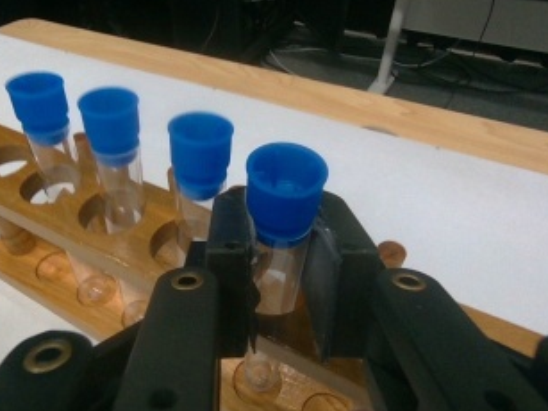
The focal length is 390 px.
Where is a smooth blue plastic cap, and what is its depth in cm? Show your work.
Pixel: (33, 88)
Opposite edges: (33, 74), (44, 143)
Span in the image = √((44 − 33)² + (143 − 74)²) = 70 px
True span ≈ 2.1 cm
Depth = focal length × true span / span in the image = 390 × 2.1 / 70 = 11.7 cm
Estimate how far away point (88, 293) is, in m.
0.188
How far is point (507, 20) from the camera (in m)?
1.301
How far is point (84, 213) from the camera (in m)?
0.135
